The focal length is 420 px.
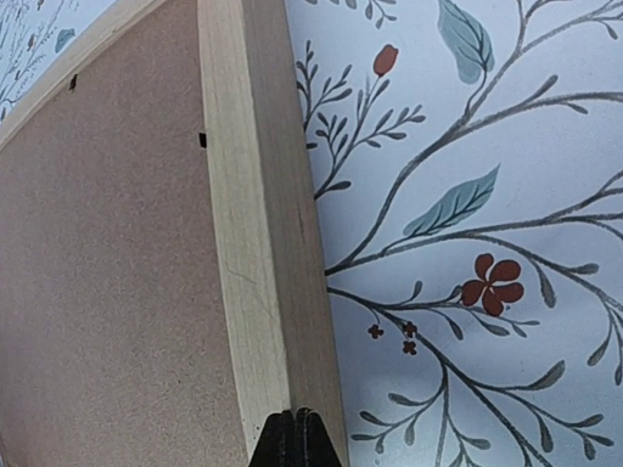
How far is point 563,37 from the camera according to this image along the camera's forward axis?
85 millimetres

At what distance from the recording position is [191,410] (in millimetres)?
130

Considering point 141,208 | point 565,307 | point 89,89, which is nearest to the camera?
point 565,307

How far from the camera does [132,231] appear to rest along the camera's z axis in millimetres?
146

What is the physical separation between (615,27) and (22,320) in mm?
311

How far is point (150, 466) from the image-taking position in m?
0.146

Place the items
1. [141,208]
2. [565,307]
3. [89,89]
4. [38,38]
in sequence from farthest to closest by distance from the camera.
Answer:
[38,38] → [89,89] → [141,208] → [565,307]

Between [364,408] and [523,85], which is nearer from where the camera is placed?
[523,85]

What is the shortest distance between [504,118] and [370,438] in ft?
0.316

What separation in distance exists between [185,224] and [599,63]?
0.130m

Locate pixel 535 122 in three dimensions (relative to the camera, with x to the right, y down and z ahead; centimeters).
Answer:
(5.6, -2.7, 9.0)

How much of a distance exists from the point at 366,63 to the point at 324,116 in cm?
2.0

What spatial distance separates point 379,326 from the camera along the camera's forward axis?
0.369 ft

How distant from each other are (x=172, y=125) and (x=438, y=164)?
0.293 feet

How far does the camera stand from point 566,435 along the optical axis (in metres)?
0.084

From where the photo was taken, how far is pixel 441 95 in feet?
0.338

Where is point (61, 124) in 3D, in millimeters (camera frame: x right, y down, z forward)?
(-128, -56, 182)

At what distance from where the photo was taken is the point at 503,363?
3.71 inches

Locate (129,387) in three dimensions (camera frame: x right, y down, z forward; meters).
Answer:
(-0.073, 0.063, 0.150)

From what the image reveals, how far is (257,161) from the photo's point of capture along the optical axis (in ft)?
0.351

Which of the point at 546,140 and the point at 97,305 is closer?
the point at 546,140

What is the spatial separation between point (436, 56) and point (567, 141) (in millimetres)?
42

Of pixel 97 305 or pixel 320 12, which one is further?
pixel 97 305
